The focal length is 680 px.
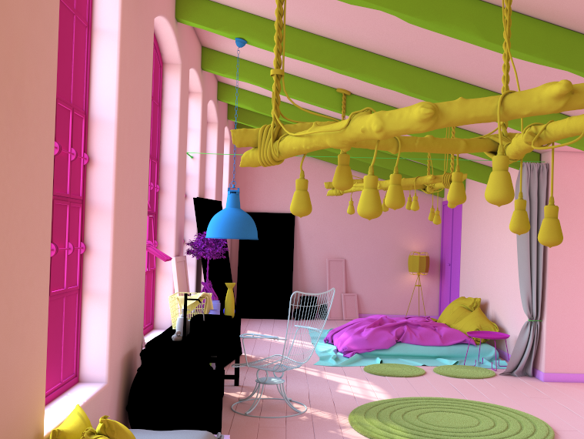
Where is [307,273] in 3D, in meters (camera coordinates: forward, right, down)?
(14.49, 0.33, 1.15)

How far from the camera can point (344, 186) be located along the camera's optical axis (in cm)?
321

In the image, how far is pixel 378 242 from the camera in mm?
14514

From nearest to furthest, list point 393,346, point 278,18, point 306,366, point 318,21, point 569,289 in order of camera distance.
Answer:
point 278,18 < point 318,21 < point 569,289 < point 306,366 < point 393,346

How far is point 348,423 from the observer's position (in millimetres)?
6344

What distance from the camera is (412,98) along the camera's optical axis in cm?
812

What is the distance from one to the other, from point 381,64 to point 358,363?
4382 mm

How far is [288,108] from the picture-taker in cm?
1085

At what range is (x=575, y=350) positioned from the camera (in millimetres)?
8471

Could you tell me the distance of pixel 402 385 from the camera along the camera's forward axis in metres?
8.05

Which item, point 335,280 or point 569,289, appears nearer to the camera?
point 569,289

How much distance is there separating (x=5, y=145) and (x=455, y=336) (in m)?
8.34

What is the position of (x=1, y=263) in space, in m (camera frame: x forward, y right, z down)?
(2.89, -1.20, 0.18)

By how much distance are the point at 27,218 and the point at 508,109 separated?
7.03 feet

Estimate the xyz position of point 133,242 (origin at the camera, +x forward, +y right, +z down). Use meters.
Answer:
(5.31, -1.21, 0.18)

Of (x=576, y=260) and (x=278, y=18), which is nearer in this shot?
(x=278, y=18)

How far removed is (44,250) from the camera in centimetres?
338

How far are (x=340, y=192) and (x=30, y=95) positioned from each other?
588 cm

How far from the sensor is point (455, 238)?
1339cm

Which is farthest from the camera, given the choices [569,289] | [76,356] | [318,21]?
[569,289]

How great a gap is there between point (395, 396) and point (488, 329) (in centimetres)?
315

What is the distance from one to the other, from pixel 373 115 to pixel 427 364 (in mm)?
7422
